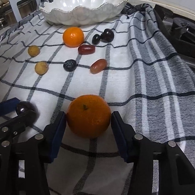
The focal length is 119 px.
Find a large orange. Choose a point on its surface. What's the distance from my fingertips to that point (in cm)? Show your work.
Where the fingertips would meet: pixel (89, 114), depth ≈ 12.9 cm
Large orange: pixel (88, 116), depth ≈ 10.3 cm
Ahead = object depth − fingertip depth = 10.3 − 12.9 = -2.6 cm
Right of the fingertips ≈ -0.1 cm
Down from the fingertips ≈ -0.6 cm
Distance = √(ahead² + right² + down²) = √((-2.6)² + (-0.1)² + (-0.6)²) = 2.7 cm
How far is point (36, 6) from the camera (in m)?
0.468
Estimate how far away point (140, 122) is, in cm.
11.4
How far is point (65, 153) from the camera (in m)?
0.113
